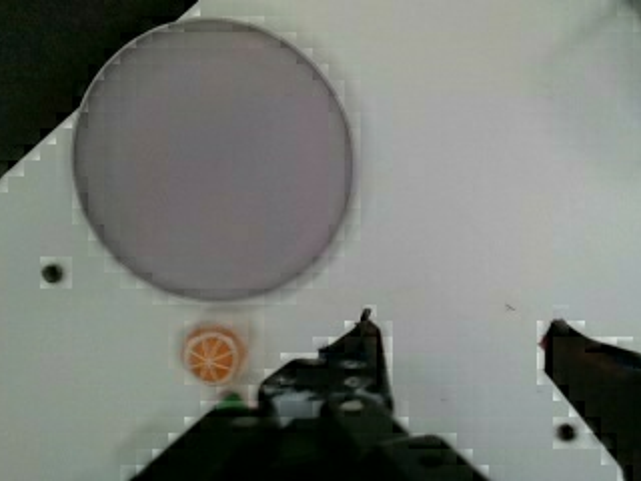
- I need to know: is the lilac-grey plate at (x=213, y=159) over 27cm from the camera? Write 1 for yes and 0 for no.
- 1
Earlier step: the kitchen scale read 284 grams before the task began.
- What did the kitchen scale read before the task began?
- The kitchen scale read 284 grams.
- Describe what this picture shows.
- A round, greyish-purple plate and a small orange-slice item sit on a white surface, with dark gripper fingers reaching in from the bottom and right.
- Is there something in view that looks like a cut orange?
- Yes, a small item that looks like a cut orange is in view.
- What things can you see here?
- I can see a round plate, an orange-slice item, a bit of something green, two small black dots, and dark gripper parts on a white surface.
